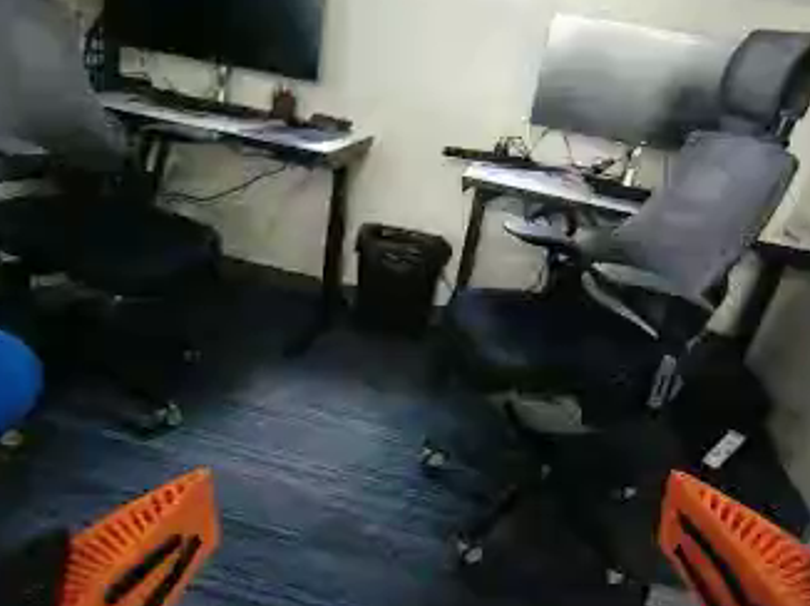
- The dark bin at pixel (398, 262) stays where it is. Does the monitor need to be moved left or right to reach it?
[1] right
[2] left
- 1
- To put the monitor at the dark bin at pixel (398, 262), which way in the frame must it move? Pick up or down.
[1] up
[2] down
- 2
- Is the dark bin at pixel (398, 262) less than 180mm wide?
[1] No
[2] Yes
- 1
